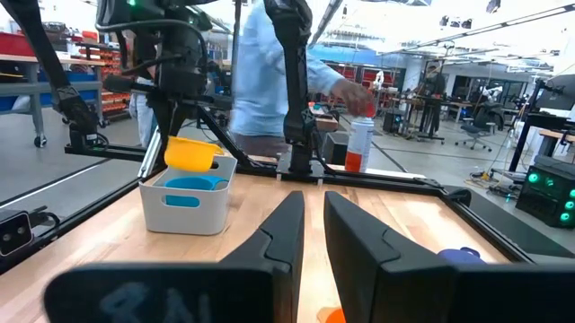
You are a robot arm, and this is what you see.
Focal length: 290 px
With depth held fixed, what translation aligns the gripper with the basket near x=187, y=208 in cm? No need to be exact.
left: 16 cm, down: 17 cm
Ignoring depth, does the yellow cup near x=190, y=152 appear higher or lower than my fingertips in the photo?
higher
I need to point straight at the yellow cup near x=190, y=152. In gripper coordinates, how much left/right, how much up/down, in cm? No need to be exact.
left: 16 cm, down: 9 cm
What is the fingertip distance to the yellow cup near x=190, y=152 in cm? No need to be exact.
37 cm
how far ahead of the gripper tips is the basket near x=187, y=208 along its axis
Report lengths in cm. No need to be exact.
28 cm
